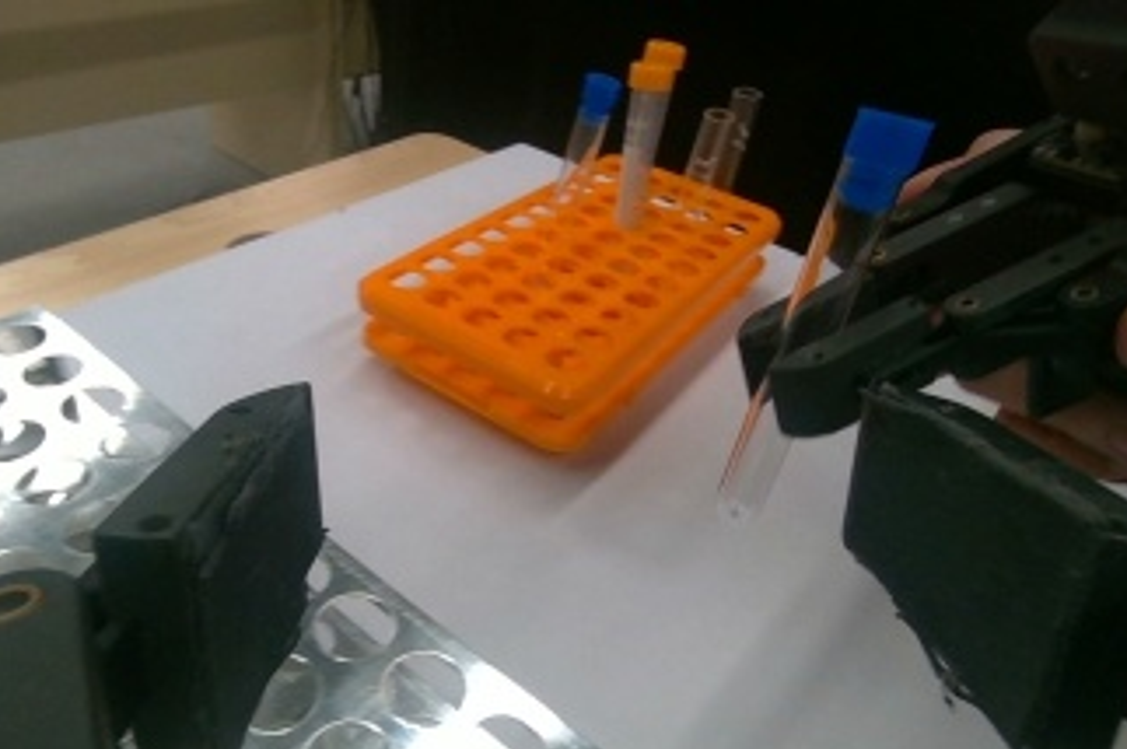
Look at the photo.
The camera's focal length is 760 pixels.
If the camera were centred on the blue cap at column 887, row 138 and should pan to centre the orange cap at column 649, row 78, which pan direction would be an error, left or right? right
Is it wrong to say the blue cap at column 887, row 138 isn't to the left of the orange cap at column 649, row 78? no
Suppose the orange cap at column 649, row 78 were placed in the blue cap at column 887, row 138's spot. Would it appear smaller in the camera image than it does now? no
